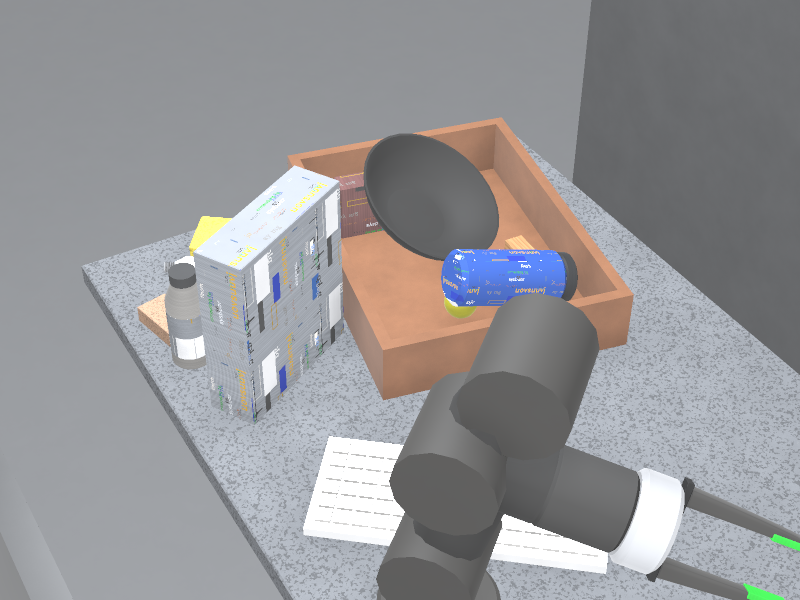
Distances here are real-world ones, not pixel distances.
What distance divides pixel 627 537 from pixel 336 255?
0.57 m

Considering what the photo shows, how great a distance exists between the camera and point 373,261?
65.88 inches

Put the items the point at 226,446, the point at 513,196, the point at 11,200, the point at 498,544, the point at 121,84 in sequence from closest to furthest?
the point at 498,544, the point at 226,446, the point at 513,196, the point at 11,200, the point at 121,84

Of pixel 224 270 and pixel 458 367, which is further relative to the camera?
pixel 458 367

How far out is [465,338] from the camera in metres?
1.47

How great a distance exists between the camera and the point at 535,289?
1.54 meters

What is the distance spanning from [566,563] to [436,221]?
0.53 metres

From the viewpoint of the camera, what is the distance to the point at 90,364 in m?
2.58

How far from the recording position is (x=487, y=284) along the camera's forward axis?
151.0 cm

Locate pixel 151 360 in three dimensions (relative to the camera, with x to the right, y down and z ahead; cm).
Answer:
(-28.7, 7.0, 153.3)

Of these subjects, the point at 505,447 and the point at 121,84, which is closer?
the point at 505,447

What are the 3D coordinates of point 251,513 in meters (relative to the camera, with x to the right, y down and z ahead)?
(-0.151, 0.218, 1.355)

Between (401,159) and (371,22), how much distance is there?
2078mm

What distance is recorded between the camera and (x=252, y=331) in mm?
1378

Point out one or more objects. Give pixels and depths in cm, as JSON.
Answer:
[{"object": "box", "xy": [271, 292], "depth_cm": 138.5}, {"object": "bottle", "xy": [184, 317], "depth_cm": 147.2}]

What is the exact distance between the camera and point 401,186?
167.1 cm

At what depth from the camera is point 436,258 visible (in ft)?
5.18

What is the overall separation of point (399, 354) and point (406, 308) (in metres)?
0.16
